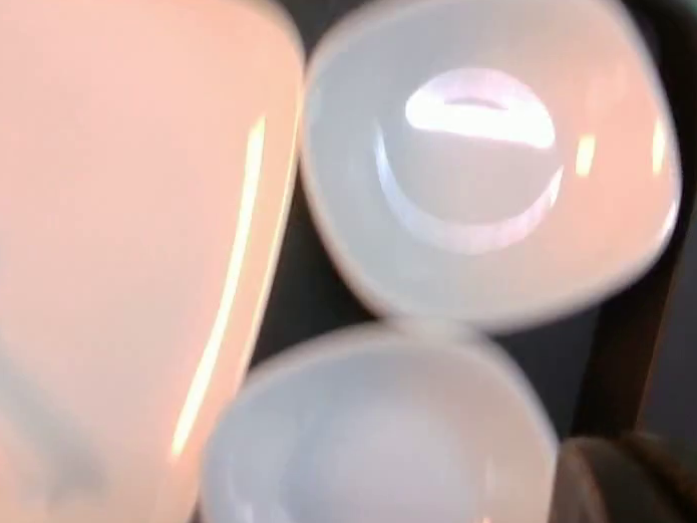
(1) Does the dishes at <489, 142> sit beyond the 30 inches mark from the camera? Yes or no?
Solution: No.
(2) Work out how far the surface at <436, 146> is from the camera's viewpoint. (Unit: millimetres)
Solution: 350 millimetres.
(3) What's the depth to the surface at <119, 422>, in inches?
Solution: 13.4 inches.
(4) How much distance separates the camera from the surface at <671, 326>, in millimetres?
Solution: 327 millimetres.
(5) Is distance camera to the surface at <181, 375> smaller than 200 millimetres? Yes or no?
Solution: No.
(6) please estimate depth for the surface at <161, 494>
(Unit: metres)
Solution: 0.337 metres.
